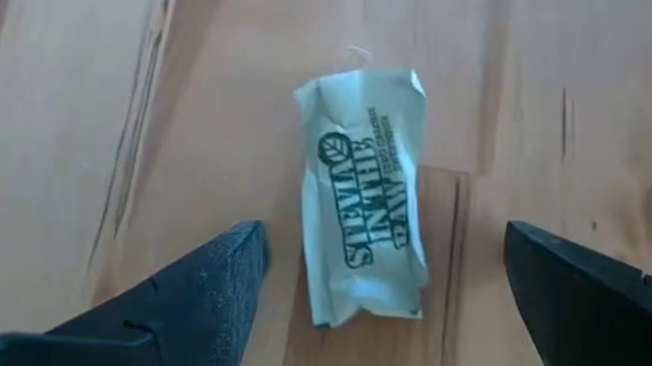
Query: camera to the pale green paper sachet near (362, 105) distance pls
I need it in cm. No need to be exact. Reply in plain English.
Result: The range from the camera to the pale green paper sachet near (362, 105) is 11 cm.
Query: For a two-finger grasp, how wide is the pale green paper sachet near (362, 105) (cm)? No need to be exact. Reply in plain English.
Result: The true width of the pale green paper sachet near (362, 105) is 3 cm.
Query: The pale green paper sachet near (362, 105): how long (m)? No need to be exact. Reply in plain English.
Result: The span of the pale green paper sachet near (362, 105) along its longest direction is 0.06 m.
